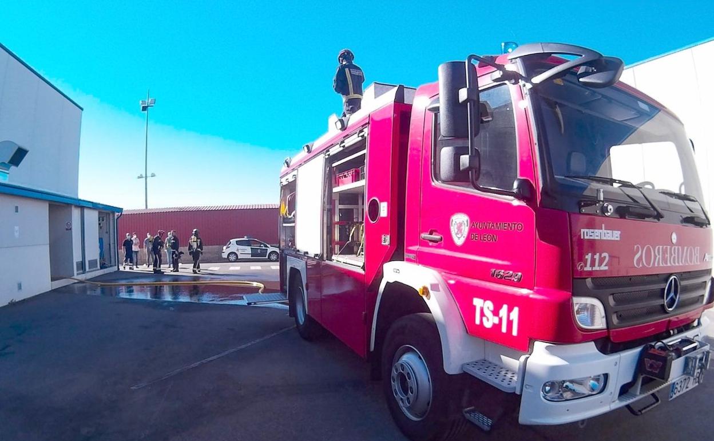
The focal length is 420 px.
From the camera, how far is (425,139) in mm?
3322

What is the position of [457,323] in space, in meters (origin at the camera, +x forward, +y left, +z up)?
(2.75, -0.67, -0.68)

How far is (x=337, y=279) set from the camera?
4.62m

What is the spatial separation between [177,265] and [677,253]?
1867cm

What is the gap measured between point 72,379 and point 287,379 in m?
2.53

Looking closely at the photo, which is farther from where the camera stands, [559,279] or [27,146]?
[27,146]

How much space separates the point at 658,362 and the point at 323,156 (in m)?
3.91

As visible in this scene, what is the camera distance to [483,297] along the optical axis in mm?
2613

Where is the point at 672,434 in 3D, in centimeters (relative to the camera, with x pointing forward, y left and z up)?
(329, -250, -169)

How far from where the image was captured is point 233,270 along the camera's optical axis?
1947cm

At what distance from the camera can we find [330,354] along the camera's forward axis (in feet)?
18.4

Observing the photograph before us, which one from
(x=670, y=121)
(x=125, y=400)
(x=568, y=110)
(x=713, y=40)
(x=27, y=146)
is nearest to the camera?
(x=568, y=110)

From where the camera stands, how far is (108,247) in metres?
18.1

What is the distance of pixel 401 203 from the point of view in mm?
3639

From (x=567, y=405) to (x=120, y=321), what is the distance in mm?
8204

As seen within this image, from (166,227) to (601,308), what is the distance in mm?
29756

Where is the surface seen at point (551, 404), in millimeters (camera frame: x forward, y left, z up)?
(2238, -1047, -992)

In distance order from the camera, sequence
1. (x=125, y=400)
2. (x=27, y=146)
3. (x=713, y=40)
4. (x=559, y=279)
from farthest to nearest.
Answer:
(x=27, y=146)
(x=713, y=40)
(x=125, y=400)
(x=559, y=279)

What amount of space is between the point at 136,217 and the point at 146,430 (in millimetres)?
28600

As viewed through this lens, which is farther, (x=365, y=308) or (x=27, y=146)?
(x=27, y=146)

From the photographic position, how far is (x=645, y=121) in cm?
312

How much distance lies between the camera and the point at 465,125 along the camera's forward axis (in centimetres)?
249

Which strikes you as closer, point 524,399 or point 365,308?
point 524,399
